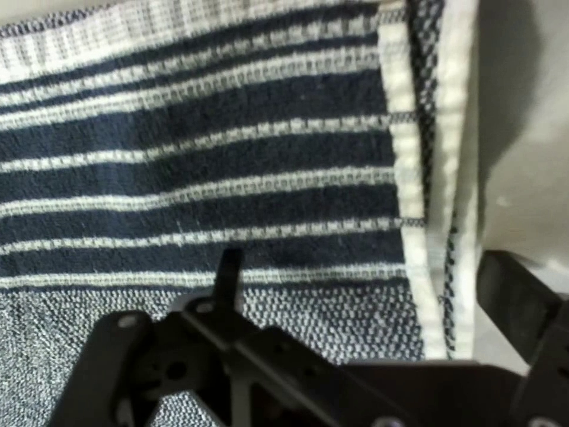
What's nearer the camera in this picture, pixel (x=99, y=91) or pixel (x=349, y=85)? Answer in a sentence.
For pixel (x=99, y=91) versus pixel (x=349, y=85), closer to the camera is pixel (x=349, y=85).
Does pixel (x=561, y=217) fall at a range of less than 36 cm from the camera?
yes
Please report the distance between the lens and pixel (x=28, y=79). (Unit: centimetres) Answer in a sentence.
The camera depth at pixel (x=28, y=79) is 16.4 cm.
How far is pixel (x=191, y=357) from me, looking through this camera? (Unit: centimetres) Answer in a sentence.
The photo places pixel (x=191, y=357) at a depth of 11.3 cm.
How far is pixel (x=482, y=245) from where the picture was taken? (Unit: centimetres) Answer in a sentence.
Pixel (x=482, y=245) lies at roughly 15.9 cm from the camera.
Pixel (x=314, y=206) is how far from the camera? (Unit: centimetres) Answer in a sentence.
The camera's distance to pixel (x=314, y=206) comes out to 15.4 cm.
